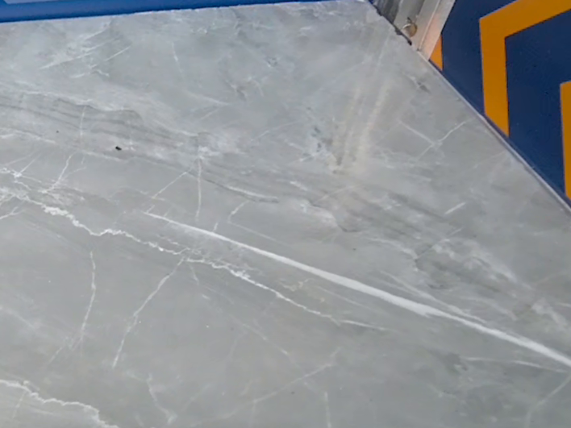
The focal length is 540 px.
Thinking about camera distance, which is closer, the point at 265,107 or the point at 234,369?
the point at 234,369

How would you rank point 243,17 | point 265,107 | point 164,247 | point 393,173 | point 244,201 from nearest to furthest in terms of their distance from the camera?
point 164,247 → point 244,201 → point 393,173 → point 265,107 → point 243,17

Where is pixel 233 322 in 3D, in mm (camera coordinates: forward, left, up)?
(218, 20, -40)

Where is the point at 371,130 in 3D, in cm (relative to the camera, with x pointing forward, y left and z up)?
(33.4, -4.0, 4.1)

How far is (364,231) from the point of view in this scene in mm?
273

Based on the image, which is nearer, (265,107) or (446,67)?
(265,107)

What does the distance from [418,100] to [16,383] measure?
274 millimetres

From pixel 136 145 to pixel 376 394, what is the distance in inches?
6.37

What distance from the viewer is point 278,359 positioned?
21.2 cm

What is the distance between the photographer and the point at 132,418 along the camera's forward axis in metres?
0.178

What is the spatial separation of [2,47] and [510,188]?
29.8 cm

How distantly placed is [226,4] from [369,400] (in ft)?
1.113

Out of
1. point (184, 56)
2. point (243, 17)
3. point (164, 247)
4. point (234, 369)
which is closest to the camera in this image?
point (234, 369)

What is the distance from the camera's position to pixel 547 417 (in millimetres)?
223

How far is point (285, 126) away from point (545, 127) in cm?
17.4

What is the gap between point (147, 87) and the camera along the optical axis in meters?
0.327

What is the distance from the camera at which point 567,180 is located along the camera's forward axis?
399mm

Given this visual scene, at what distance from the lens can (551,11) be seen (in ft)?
1.340

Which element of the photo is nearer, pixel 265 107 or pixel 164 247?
pixel 164 247

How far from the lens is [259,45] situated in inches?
15.06

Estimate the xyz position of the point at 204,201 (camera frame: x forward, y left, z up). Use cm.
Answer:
(26.5, 3.9, 0.6)

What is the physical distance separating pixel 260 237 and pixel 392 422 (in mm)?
89

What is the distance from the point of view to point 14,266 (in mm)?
210
